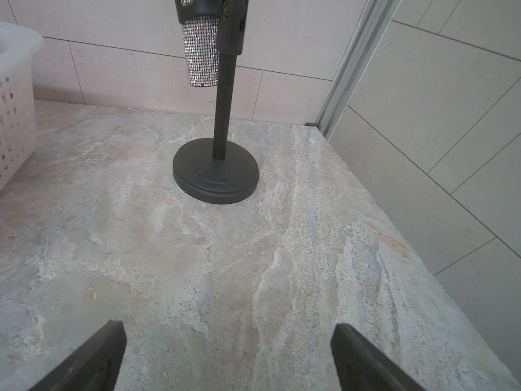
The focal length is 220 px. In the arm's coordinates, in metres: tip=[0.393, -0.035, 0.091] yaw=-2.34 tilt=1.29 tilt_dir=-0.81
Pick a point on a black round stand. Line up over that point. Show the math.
Black round stand: pixel (217, 172)
Spot straight below the gripper: (214, 375)
Offset right in the image ≈ -0.010 m
Offset up in the image ≈ 0.185 m
Image right, in the arm's axes = (cos(yaw), sin(yaw)) = (cos(-2.34), sin(-2.34)) = (-0.696, -0.718)
Image up, in the arm's axes = (-sin(yaw), cos(yaw)) = (0.718, -0.696)
Move = offset right · image right + offset up · image up = -0.010 · (-0.696, -0.718) + 0.185 · (0.718, -0.696) = (0.140, -0.122) m
New position = tip + move = (0.393, -0.035) + (0.140, -0.122) = (0.533, -0.157) m
Length of the move = √(0.140² + (-0.122)²) = 0.186 m
Lined up already (within 0.02 m)? 0.186 ≥ 0.02, so no
